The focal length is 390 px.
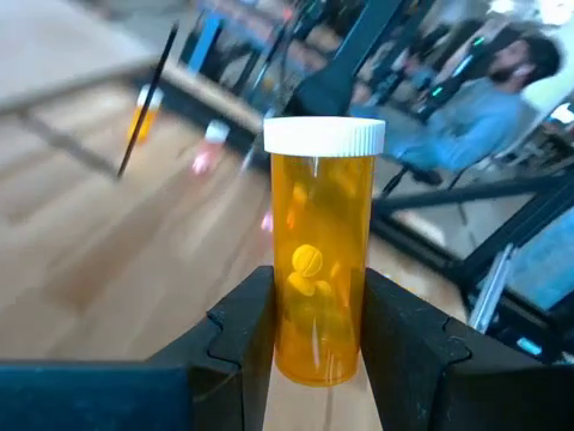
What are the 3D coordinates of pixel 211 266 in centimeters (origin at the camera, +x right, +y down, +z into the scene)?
(-7.9, 5.3, 40.2)

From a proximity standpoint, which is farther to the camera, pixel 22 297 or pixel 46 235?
pixel 46 235

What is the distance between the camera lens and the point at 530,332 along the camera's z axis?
0.662m

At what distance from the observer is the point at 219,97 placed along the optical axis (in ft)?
2.346

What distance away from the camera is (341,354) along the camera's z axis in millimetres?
93

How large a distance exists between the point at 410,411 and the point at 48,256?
1.085 ft

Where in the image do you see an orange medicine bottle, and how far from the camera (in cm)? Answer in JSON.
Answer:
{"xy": [319, 263], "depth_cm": 8.8}

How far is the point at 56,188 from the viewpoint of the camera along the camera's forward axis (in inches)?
14.77

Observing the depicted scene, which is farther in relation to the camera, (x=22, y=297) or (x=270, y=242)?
(x=270, y=242)

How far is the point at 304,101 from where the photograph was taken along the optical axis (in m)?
0.565

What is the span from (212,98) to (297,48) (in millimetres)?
918

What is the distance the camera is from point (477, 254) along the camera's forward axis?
626mm

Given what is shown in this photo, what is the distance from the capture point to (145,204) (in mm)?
422

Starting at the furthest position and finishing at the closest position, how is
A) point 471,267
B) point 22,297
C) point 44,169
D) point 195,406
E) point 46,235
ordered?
point 471,267, point 44,169, point 46,235, point 22,297, point 195,406

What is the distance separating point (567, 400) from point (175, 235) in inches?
15.74

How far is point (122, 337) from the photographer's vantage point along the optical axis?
11.78 inches

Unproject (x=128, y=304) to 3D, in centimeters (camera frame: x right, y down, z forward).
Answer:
(-13.3, 7.5, 32.3)

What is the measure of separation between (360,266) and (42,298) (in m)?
0.287
